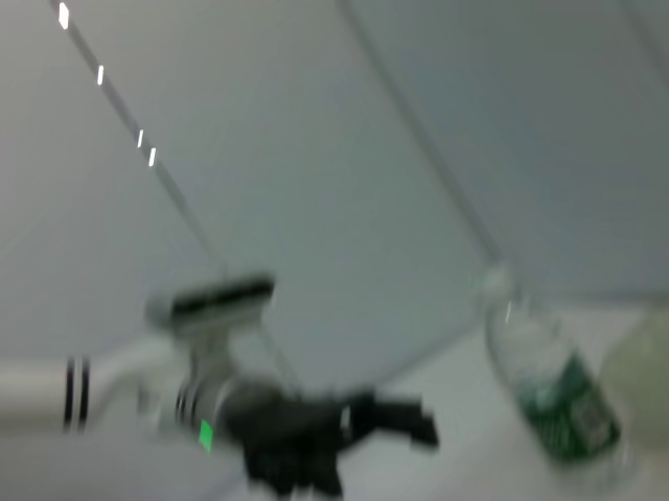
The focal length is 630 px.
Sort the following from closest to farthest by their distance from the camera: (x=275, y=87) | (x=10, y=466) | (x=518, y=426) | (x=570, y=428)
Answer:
(x=570, y=428) < (x=518, y=426) < (x=10, y=466) < (x=275, y=87)

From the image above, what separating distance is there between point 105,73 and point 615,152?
627 mm

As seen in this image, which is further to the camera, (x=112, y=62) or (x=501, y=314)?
(x=112, y=62)

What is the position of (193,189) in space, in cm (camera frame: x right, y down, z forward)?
(-19.8, -8.4, 85.0)

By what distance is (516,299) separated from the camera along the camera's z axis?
1.457 ft

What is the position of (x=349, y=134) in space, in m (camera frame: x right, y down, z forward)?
(0.012, -0.169, 0.904)

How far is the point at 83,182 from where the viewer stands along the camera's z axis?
31.83 inches

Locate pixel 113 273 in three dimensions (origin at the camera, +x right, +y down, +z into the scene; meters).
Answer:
(-0.291, 0.028, 0.813)

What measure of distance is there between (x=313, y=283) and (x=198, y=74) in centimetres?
32.4

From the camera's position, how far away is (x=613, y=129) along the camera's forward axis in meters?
0.631

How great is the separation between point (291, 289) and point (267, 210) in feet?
0.378

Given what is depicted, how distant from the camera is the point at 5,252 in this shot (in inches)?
30.41

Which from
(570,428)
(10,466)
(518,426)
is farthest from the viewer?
(10,466)

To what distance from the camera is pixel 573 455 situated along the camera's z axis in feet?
1.452

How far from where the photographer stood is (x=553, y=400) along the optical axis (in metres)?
0.436

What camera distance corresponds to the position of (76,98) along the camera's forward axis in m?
0.820

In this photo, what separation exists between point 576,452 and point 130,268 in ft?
1.929

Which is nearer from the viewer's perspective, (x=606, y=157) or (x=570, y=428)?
(x=570, y=428)

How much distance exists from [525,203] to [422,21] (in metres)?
0.262

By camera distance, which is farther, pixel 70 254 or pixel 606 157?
pixel 70 254

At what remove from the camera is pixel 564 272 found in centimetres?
82.1

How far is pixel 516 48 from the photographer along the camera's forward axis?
68.3 cm

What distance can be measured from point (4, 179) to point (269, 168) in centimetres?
32.5
